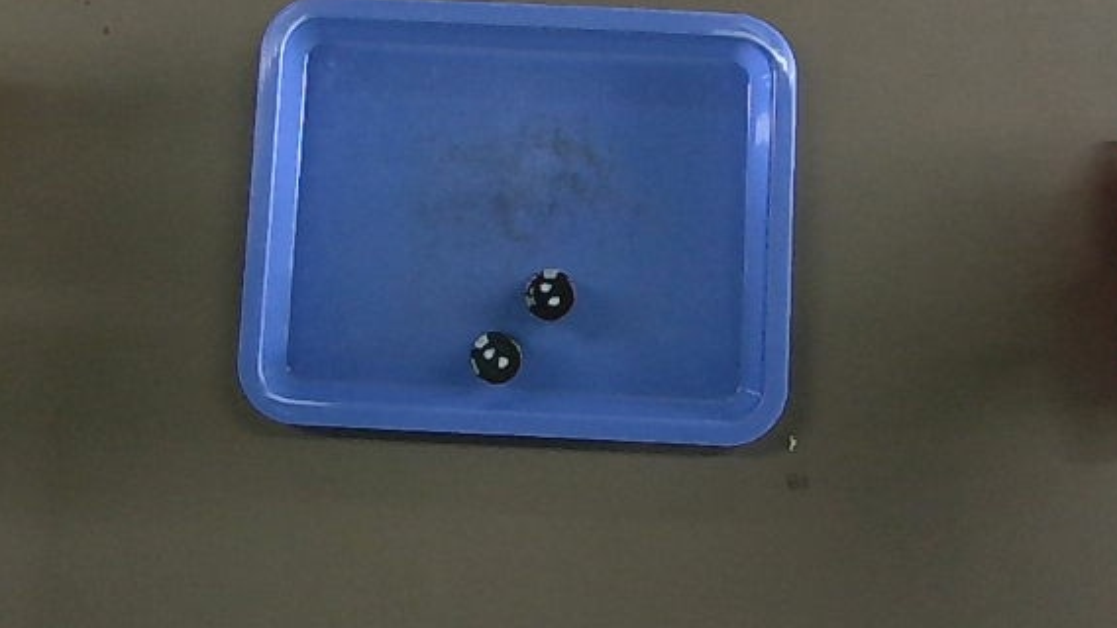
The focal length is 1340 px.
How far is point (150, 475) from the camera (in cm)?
83.9
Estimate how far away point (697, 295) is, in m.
0.84
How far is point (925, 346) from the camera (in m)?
0.84
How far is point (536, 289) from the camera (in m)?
0.81
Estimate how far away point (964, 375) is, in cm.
84.2
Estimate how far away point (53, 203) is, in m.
0.85
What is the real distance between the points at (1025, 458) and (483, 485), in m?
0.34
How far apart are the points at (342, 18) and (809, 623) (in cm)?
47.0
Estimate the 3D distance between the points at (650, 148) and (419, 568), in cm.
29.8
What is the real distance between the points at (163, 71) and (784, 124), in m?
0.40
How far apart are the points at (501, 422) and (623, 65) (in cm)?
23.7
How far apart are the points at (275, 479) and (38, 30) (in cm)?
32.5
